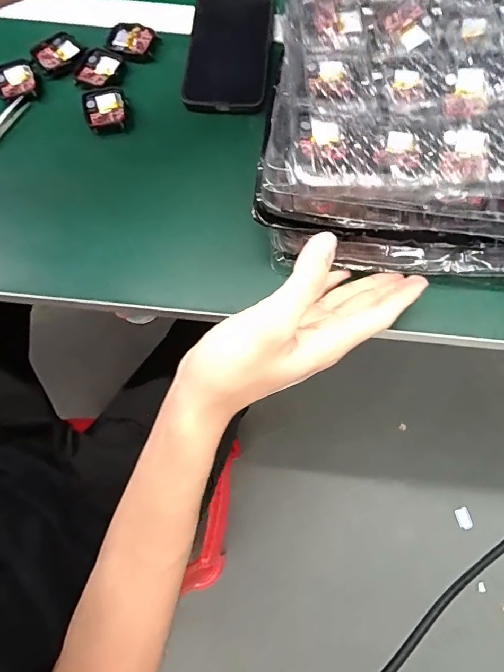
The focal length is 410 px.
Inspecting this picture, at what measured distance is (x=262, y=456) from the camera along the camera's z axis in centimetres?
105.1

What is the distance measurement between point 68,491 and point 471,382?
33.67 inches

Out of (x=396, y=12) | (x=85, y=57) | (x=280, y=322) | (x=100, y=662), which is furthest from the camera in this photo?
(x=85, y=57)

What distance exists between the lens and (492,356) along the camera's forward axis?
2.980 feet

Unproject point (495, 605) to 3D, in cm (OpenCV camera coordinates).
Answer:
(53.5, 58.7, 82.3)

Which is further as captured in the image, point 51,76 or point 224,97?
point 51,76

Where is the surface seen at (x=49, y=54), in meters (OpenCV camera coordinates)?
(-0.188, -0.274, 0.441)

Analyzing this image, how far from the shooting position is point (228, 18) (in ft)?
1.349

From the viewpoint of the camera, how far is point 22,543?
0.438 metres

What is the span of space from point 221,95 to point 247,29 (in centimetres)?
7.2

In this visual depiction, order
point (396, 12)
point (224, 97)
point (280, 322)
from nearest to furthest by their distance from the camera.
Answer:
point (280, 322)
point (396, 12)
point (224, 97)

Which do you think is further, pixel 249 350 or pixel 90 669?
pixel 90 669

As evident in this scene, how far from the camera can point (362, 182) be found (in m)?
0.270

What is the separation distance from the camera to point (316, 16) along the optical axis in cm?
29.7

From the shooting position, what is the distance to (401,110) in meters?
0.254

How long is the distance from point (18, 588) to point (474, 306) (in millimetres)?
448

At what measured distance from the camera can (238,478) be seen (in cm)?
104.3

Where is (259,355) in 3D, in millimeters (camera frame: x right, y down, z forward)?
(8, 11, 237)

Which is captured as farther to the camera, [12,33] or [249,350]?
[12,33]

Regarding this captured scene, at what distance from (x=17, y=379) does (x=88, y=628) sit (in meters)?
0.353

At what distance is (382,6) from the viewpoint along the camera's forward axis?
28.6 cm

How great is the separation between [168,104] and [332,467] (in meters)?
0.849
